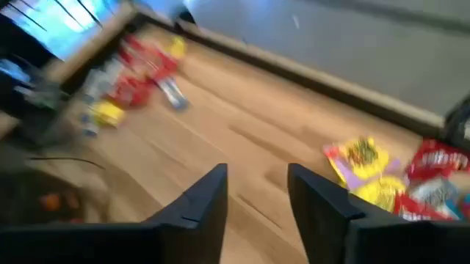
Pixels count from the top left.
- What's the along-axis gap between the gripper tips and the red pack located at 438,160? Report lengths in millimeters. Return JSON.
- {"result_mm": 194}
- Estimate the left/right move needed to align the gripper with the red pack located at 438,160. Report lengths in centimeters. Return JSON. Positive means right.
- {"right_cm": 26}
